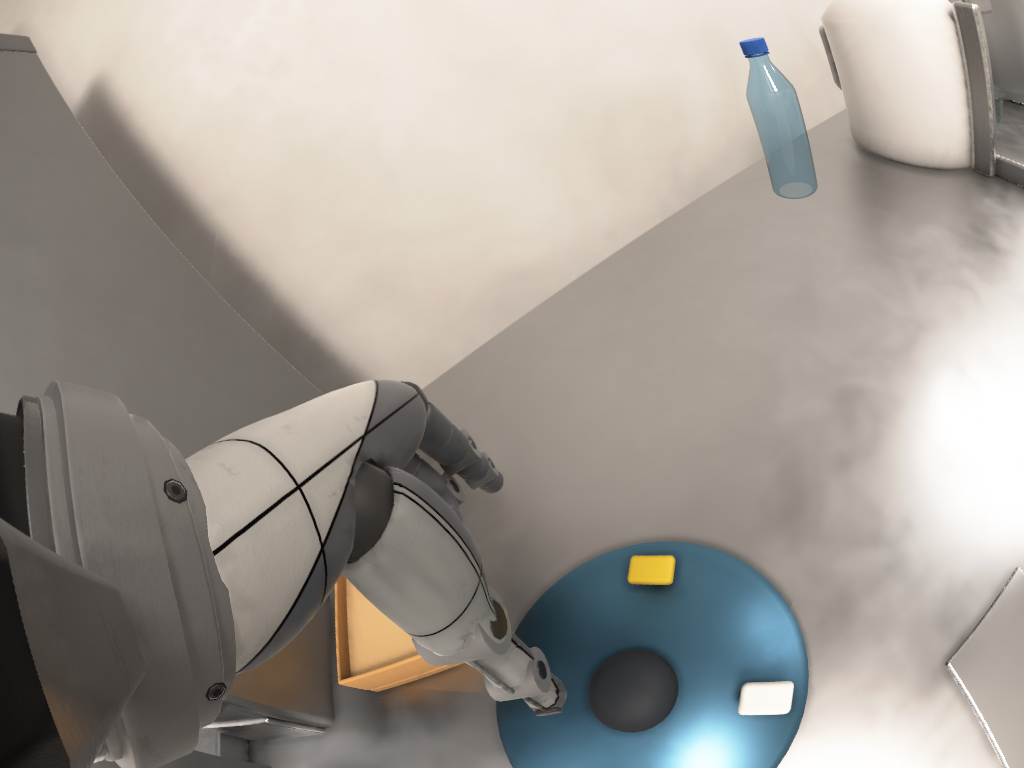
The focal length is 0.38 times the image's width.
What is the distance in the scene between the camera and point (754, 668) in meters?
0.143

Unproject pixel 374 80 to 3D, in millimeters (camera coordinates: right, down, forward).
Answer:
(-267, -590, 573)

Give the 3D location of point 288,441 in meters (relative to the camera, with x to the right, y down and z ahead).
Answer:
(-0.043, 0.011, 0.067)

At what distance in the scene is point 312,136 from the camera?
1.964 ft

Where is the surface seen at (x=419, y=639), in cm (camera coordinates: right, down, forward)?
(-2.4, 6.7, 8.6)

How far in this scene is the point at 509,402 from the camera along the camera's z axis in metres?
0.445

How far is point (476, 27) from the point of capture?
557 mm

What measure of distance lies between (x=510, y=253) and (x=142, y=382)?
0.747m

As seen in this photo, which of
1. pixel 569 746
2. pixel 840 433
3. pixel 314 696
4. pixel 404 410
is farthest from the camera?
pixel 314 696

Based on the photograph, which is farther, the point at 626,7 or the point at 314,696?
the point at 626,7

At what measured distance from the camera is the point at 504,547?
319 mm

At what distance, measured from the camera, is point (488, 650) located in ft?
0.290

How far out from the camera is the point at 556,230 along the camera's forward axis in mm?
851

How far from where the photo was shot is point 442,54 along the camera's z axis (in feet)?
1.893

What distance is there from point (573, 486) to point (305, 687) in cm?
33.4

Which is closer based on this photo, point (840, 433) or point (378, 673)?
point (840, 433)

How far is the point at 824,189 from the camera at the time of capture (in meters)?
0.373

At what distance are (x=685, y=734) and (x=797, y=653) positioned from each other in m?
0.074

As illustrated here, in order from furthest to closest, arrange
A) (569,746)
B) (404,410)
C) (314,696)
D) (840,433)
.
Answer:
(314,696)
(840,433)
(569,746)
(404,410)

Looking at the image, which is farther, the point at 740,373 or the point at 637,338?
the point at 637,338

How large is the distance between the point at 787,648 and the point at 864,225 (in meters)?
0.448

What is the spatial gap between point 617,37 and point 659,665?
41.13 inches

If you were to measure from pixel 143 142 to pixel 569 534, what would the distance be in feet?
3.457
